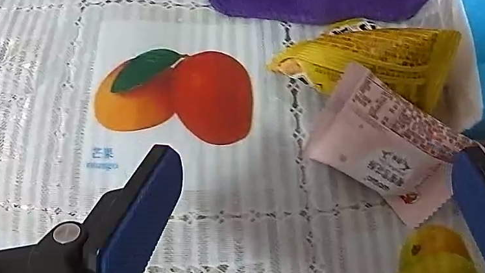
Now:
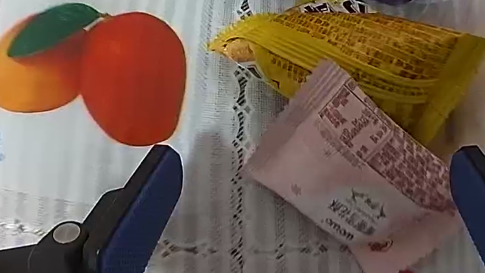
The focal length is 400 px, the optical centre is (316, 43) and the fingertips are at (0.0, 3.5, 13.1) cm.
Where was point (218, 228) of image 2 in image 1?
[289, 197]
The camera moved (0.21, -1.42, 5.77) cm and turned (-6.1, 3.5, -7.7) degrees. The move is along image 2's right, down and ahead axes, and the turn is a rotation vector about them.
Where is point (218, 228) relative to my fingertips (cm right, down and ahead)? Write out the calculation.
Match in image 1: (289, 197)
Lens distortion: too large to triangulate
Depth ≈ 12.4 cm
Right of the camera ≈ -3.4 cm
Down from the camera ≈ 6.3 cm
From the fingertips = (right, down, depth) - fingertips = (-3.4, 6.3, 12.4) - (0.0, 3.5, 13.1) = (-3.4, 2.8, -0.7) cm
Between the fingers? no
